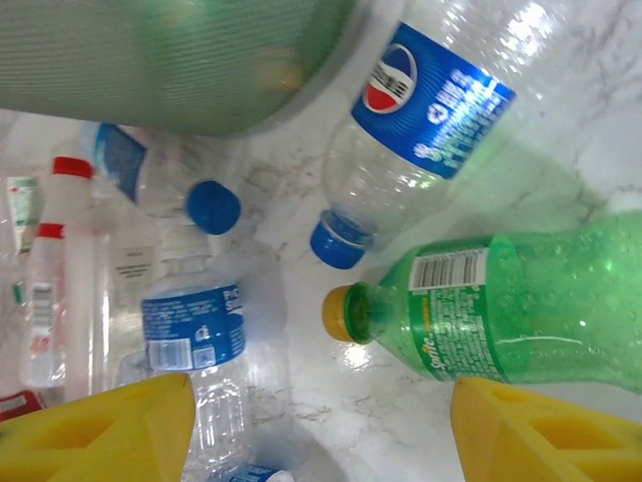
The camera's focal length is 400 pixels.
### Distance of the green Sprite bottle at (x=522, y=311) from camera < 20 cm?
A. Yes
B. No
A

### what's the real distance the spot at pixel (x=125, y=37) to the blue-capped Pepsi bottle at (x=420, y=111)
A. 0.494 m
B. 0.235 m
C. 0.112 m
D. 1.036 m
C

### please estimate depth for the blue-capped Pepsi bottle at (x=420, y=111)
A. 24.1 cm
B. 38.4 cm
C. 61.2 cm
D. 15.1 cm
D

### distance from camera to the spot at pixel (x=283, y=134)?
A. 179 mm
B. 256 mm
B

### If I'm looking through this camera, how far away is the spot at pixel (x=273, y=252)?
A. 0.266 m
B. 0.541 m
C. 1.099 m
A

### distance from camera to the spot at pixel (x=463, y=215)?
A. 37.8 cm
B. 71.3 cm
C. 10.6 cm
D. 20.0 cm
D

